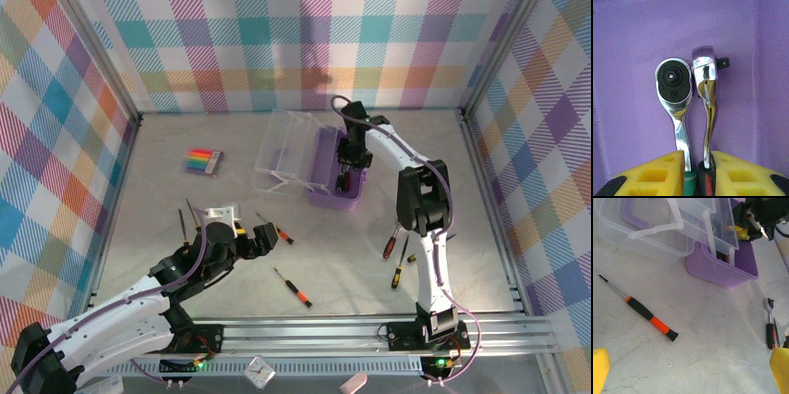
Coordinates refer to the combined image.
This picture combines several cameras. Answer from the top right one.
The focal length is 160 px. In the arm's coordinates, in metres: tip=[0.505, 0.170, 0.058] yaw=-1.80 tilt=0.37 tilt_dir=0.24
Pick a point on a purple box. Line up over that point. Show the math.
Purple box: at (619, 122)
Where the gripper would land: (702, 142)
Error right in the image: about -0.080 m
Error up in the image: about 0.007 m
Image right, in the arm's axes = (cos(yaw), sin(yaw)) = (cos(-1.80), sin(-1.80)) = (-0.227, -0.974)
Image up, in the arm's axes = (-sin(yaw), cos(yaw)) = (0.974, -0.227)
Move = error right * image right + error up * image up = -0.080 * (-0.227, -0.974) + 0.007 * (0.974, -0.227) = (0.025, 0.076) m
New position = tip + move = (0.505, 0.170) + (0.025, 0.076) = (0.530, 0.246) m
Distance to move = sqrt(0.025^2 + 0.076^2) = 0.080 m
Lined up already (within 0.02 m)? 0.080 >= 0.02, so no
